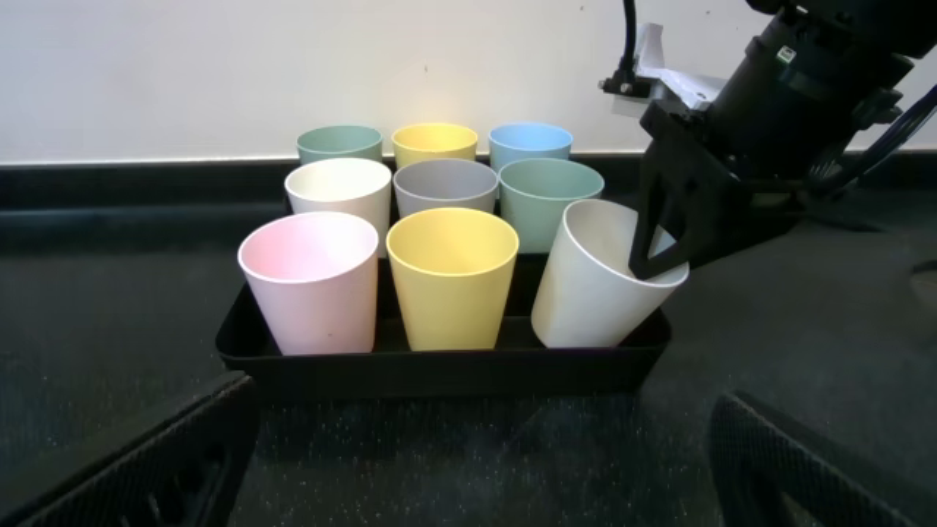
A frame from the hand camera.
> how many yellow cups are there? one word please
two
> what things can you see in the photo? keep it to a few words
colored cups, black tray, robot arm, dark countertop
> fingers to the black tray @ column 438, row 372 how far
In meters, please.
0.186 meters
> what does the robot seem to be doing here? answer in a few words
placing cups in a tray
> What's the depth to the green cup @ column 552, row 186 in meters?
0.397 meters
> Could you work out how far sideways the hand must move to line up with the grey cup @ column 445, row 186 in meters?
Left by 0.030 meters
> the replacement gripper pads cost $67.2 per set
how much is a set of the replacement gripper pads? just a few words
$67.2 per set
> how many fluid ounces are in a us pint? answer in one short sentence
there are 16 fluid ounces in a us pint.
